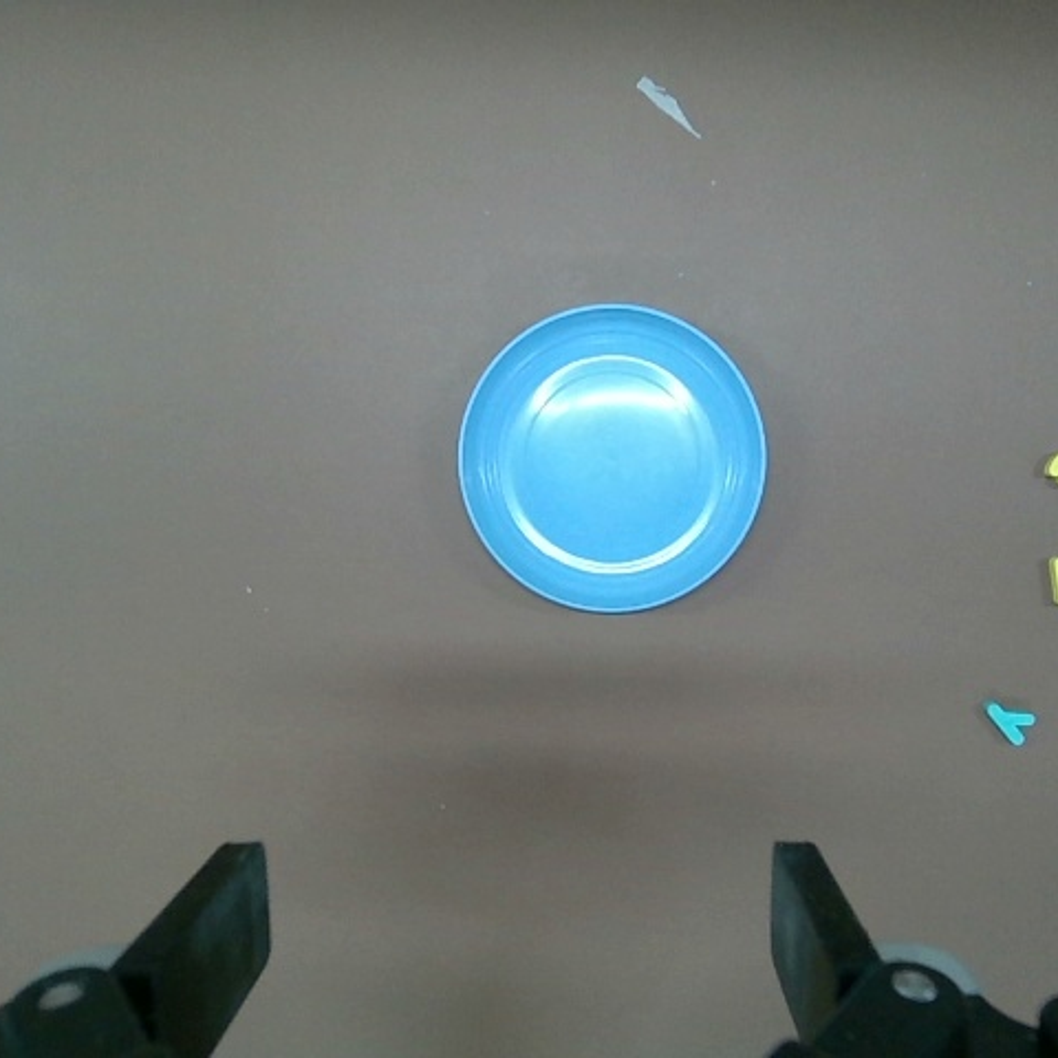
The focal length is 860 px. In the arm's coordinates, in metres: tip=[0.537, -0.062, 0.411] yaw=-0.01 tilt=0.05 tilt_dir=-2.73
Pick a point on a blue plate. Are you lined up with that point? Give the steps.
Blue plate: at (609, 430)
Spot straight below the gripper: (589, 565)
Gap right in the image ~ 0.014 m
Gap up in the image ~ 0.088 m
Image right, in the arm's axes = (cos(yaw), sin(yaw)) = (cos(-0.01), sin(-0.01)) = (1.000, -0.010)
Image up, in the arm's axes = (-sin(yaw), cos(yaw)) = (0.010, 1.000)
Move = gap right * image right + gap up * image up = 0.014 * (1.000, -0.010) + 0.088 * (0.010, 1.000) = (0.015, 0.088) m
New position = tip + move = (0.537, -0.062) + (0.015, 0.088) = (0.552, 0.026) m
Distance to move = sqrt(0.015**2 + 0.088**2) = 0.089 m
Lined up (within 0.02 m)? 0.089 >= 0.02, so no
